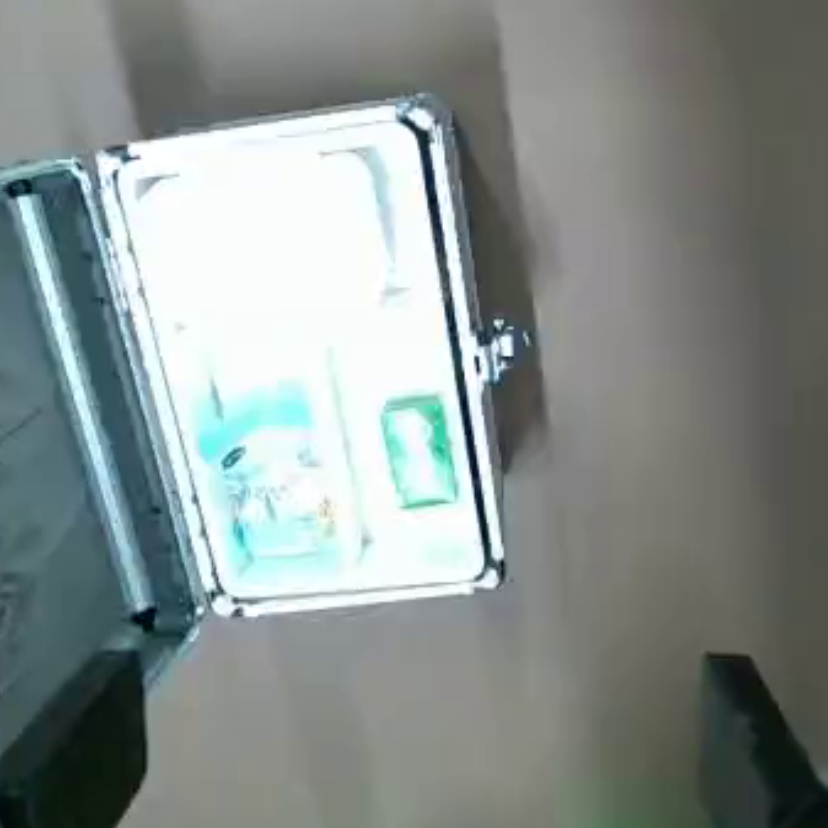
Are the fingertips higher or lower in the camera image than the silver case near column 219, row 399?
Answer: Lower.
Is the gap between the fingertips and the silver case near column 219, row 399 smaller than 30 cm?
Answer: No.
